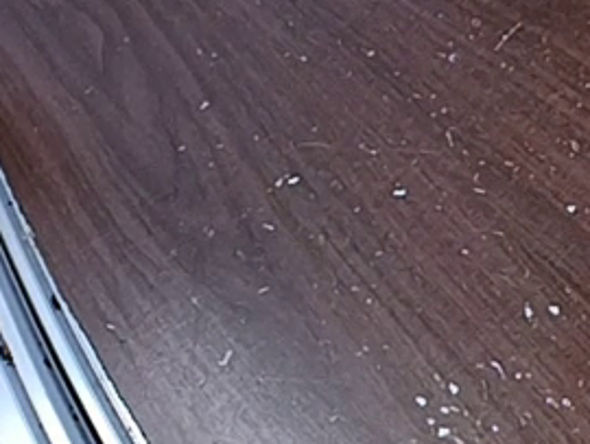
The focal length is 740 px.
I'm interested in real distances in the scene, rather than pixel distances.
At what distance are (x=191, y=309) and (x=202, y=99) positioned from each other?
110 mm

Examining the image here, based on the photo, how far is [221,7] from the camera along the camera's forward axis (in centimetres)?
39.3

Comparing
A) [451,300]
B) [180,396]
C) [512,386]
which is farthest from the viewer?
[180,396]

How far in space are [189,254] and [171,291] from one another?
0.062 feet

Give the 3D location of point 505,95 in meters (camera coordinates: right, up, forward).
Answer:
(0.091, 0.055, 0.310)

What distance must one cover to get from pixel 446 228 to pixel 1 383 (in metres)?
0.234

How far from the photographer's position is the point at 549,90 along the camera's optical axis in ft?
0.990

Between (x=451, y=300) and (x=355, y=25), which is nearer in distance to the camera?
(x=451, y=300)

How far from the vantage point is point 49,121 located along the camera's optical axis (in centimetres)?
41.3

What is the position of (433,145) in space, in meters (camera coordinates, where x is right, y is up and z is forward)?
(0.060, 0.033, 0.314)

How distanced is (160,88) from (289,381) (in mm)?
176

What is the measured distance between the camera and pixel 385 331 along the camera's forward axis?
0.958 ft

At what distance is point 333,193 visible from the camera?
1.061 feet

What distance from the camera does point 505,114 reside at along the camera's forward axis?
1.003ft

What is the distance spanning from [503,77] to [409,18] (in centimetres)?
5.9

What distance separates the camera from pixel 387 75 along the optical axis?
0.336 m

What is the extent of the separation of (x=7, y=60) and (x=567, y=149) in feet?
1.144

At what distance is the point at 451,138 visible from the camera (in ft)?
1.024

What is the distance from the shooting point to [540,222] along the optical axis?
0.283 m

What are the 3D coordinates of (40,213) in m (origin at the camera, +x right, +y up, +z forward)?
(-0.138, 0.003, 0.388)

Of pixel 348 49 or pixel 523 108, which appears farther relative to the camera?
pixel 348 49

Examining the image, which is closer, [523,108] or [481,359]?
[481,359]

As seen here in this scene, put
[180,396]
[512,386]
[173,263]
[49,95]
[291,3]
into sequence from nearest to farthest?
[512,386] < [180,396] < [173,263] < [291,3] < [49,95]
